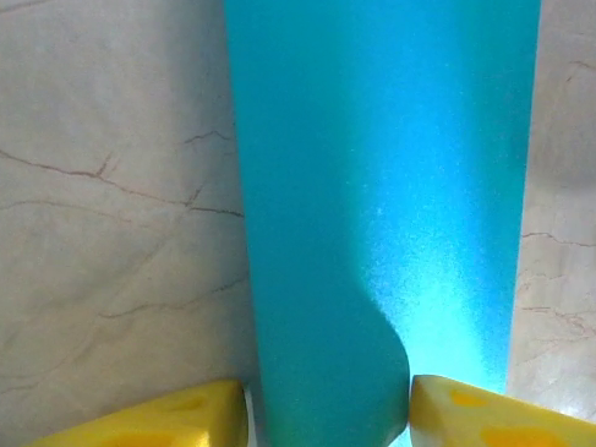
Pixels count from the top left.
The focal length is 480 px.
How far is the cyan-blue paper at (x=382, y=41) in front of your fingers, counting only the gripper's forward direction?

1.9 centimetres

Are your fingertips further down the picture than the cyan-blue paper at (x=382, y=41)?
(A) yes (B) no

(A) yes

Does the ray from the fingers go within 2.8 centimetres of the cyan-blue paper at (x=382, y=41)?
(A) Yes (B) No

(B) No

